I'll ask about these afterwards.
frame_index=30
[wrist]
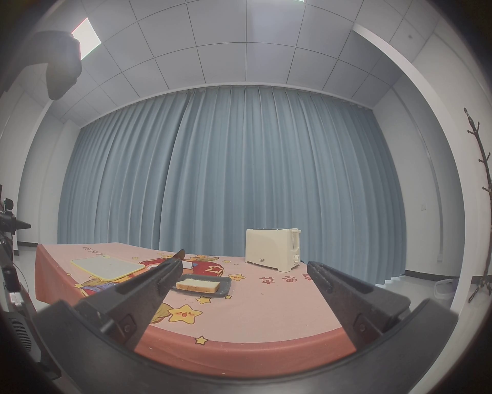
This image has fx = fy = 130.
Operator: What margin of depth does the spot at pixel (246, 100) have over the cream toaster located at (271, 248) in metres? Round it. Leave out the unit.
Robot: 1.0
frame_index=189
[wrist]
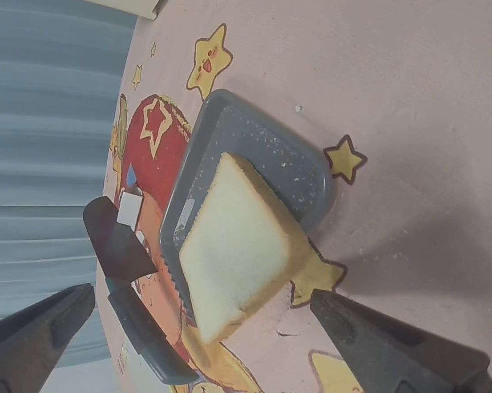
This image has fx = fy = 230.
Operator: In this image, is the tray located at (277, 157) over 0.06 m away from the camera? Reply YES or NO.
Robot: YES
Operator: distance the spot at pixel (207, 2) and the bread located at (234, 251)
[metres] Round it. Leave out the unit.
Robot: 0.2
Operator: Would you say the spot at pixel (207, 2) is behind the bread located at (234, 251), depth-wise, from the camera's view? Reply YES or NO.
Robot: YES
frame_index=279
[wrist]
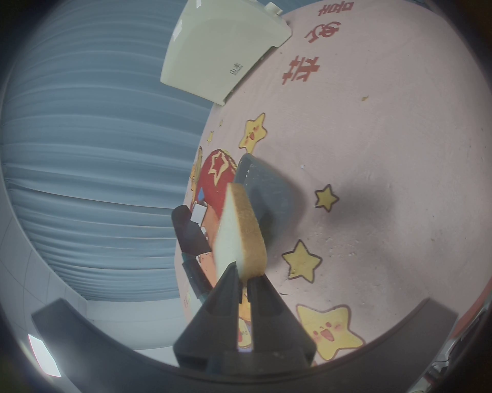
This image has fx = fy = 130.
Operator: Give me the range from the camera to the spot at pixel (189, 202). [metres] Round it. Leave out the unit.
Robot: 0.5
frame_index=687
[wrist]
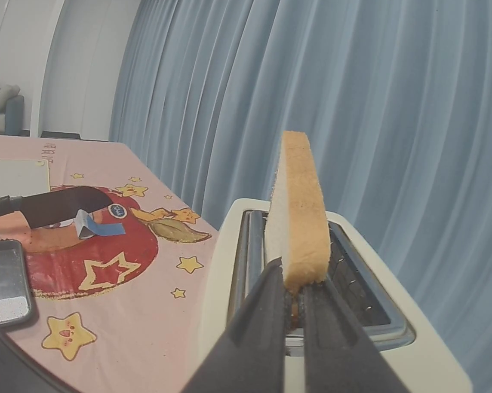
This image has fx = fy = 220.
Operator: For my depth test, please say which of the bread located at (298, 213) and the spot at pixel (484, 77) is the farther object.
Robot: spot at pixel (484, 77)
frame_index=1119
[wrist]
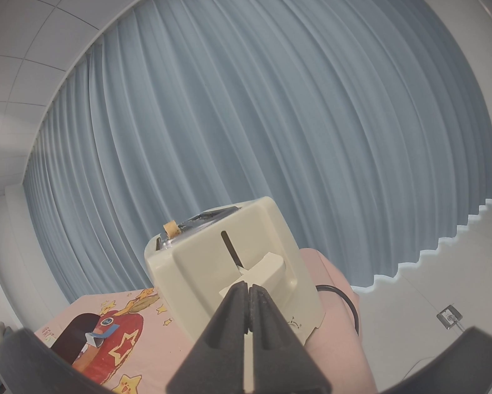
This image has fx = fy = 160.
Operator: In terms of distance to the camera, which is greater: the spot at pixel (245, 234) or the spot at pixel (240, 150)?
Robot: spot at pixel (240, 150)
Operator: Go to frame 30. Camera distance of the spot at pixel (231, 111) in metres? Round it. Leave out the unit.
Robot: 1.5
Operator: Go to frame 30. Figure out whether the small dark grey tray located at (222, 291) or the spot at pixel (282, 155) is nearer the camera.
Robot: small dark grey tray located at (222, 291)
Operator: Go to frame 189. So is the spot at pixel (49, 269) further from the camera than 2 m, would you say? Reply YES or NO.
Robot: NO
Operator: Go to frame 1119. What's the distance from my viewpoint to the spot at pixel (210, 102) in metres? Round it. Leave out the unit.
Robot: 0.8
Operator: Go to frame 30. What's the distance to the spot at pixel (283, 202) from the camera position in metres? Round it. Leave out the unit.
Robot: 1.2
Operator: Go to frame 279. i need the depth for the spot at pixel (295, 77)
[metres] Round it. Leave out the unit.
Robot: 0.1
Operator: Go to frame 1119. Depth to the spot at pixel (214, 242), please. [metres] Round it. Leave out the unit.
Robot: 0.1
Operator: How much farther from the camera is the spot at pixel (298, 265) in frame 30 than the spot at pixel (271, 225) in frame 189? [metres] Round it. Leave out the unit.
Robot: 0.4
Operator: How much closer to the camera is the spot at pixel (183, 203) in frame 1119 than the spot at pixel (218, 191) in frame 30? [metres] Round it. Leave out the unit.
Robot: 0.4
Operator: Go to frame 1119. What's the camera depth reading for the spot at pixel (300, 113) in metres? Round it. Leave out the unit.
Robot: 0.7
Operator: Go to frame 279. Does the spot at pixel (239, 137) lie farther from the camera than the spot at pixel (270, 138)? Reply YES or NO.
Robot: YES
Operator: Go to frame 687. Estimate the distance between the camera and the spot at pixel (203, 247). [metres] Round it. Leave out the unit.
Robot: 0.4
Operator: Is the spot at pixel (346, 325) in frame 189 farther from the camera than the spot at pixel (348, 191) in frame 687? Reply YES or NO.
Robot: NO
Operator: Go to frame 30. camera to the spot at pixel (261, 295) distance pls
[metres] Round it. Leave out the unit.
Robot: 0.3
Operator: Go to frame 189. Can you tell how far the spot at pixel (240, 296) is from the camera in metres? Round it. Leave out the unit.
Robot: 0.1
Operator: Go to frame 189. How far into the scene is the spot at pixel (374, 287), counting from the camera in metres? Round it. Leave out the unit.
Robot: 0.1
